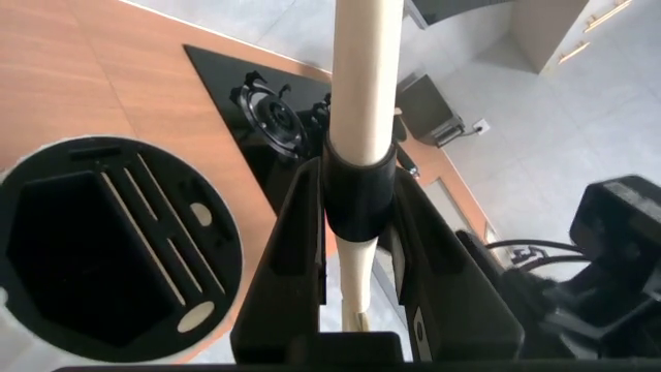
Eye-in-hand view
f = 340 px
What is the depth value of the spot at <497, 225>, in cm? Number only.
201.6
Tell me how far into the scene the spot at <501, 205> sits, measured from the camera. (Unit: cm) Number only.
199.1
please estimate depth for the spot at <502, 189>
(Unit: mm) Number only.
1981
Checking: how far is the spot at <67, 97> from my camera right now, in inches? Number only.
16.0
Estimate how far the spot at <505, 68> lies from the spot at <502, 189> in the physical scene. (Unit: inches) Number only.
27.4
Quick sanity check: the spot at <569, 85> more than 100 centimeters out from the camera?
yes
